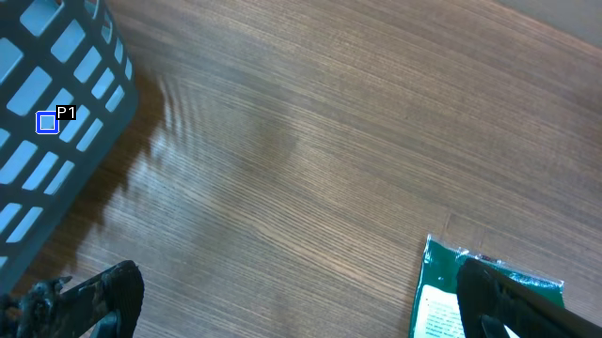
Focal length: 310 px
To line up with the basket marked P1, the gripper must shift left.
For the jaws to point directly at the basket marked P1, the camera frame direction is up.
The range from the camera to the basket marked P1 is 18.1 cm.
